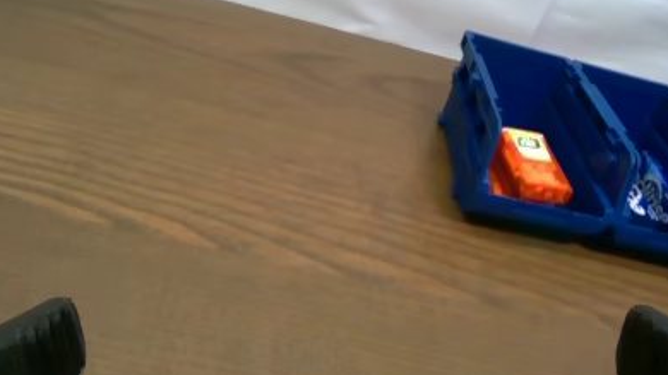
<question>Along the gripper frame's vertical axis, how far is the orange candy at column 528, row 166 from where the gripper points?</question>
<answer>Move the gripper 4.8 in down.</answer>
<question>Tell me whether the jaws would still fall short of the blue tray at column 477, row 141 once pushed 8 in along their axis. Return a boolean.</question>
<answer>True</answer>
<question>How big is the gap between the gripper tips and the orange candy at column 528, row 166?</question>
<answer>12.7 in from the fingertips.</answer>
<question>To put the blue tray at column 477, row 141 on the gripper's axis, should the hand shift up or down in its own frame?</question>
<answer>Move the gripper down.</answer>
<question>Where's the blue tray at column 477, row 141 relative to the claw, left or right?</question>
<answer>Looks like right.</answer>
